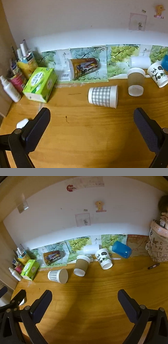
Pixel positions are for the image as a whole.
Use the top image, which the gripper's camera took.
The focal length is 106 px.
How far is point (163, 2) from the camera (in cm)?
25.5
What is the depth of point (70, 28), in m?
0.372
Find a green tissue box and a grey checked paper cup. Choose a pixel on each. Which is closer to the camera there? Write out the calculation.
Green tissue box: pixel (40, 84), depth ≈ 34.4 cm
Grey checked paper cup: pixel (103, 96), depth ≈ 29.6 cm
Compare the depths: 29.6 < 34.4
Closer: grey checked paper cup
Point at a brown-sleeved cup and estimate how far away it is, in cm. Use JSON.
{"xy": [136, 81], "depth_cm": 32.7}
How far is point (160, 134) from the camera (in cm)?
6.1
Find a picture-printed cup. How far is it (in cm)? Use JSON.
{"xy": [84, 67], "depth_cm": 40.2}
